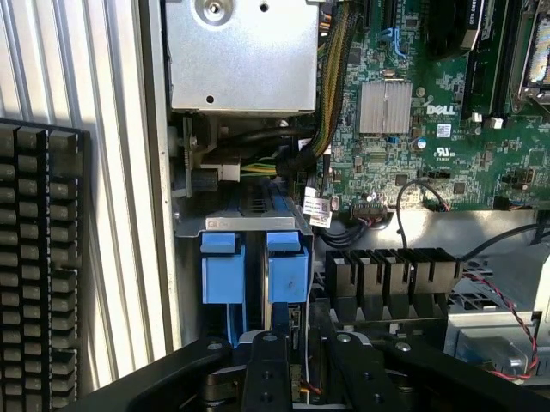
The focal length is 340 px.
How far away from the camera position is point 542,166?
12.69 inches

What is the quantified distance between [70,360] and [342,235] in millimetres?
287

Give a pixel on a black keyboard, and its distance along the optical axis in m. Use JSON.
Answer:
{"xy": [39, 258], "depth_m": 0.297}

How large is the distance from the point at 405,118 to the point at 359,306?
163 mm

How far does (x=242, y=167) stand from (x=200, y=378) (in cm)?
15.1

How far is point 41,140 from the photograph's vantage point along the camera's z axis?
0.898 ft

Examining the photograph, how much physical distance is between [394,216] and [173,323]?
24.2 cm

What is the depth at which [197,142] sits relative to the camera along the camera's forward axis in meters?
0.186

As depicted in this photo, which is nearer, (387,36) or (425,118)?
(387,36)

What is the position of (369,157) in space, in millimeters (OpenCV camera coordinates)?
(87, -48, 307)

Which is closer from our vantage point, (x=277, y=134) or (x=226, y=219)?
(x=226, y=219)

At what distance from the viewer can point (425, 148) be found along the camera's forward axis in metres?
0.309

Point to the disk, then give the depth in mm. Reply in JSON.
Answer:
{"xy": [290, 284], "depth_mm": 180}

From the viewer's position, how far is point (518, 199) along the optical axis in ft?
1.076

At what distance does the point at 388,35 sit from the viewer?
269 mm

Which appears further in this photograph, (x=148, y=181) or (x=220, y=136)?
(x=148, y=181)

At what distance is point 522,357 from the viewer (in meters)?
0.202

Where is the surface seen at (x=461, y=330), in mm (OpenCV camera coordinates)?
(145, 94, 261)

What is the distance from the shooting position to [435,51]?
258 millimetres
